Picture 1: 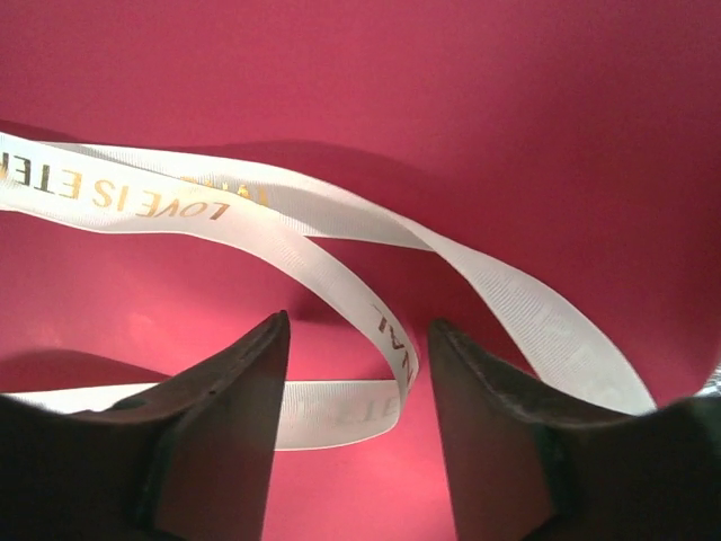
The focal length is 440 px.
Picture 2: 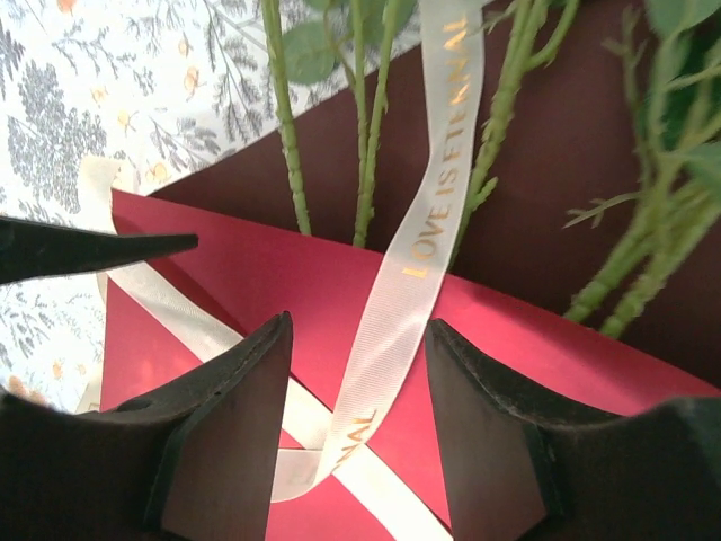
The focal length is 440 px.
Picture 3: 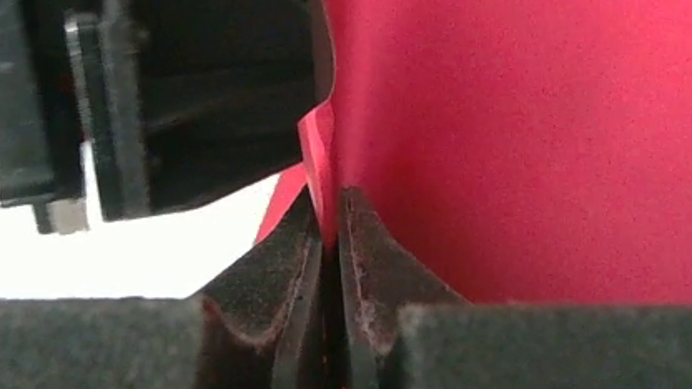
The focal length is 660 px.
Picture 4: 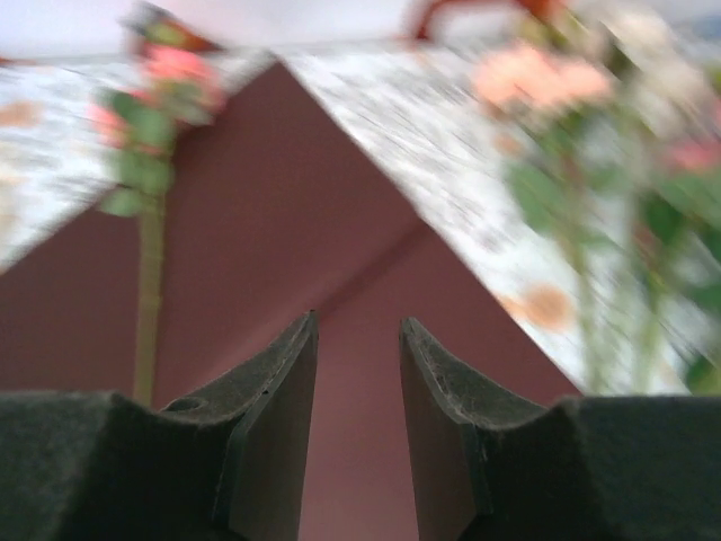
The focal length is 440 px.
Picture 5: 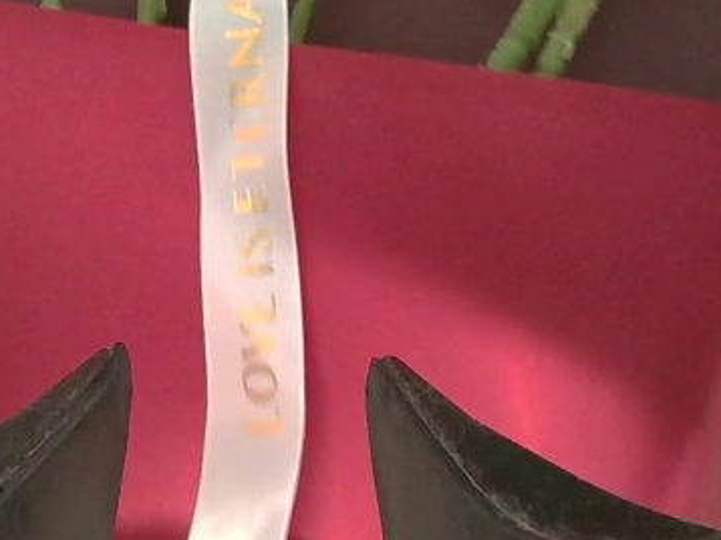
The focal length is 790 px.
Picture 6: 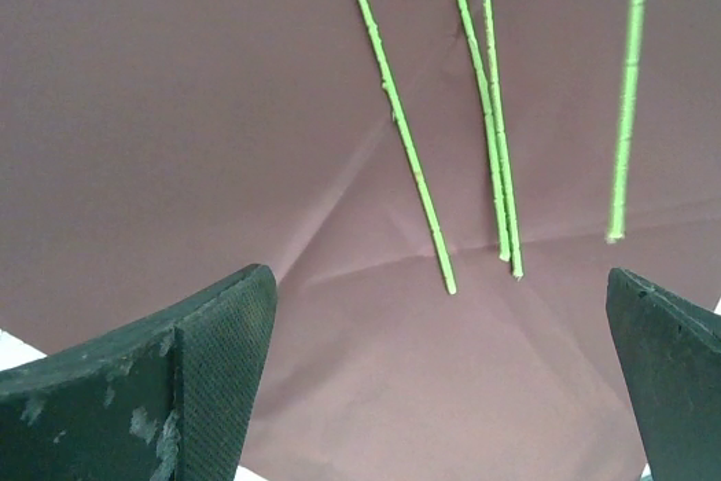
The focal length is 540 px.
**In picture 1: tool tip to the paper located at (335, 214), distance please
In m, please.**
About 0.038 m

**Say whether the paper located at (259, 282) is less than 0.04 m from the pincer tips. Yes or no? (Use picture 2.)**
No

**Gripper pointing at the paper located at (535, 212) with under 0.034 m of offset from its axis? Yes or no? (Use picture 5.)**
No

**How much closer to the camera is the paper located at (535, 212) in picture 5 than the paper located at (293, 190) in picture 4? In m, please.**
0.298 m

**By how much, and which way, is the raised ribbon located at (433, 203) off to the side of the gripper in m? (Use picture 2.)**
0.030 m right

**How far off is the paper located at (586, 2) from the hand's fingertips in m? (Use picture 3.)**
About 0.079 m

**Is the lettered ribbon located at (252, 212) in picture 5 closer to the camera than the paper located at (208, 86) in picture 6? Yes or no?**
Yes

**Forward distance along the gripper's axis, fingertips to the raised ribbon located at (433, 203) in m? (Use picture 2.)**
About 0.055 m

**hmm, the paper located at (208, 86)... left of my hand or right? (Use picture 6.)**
Left

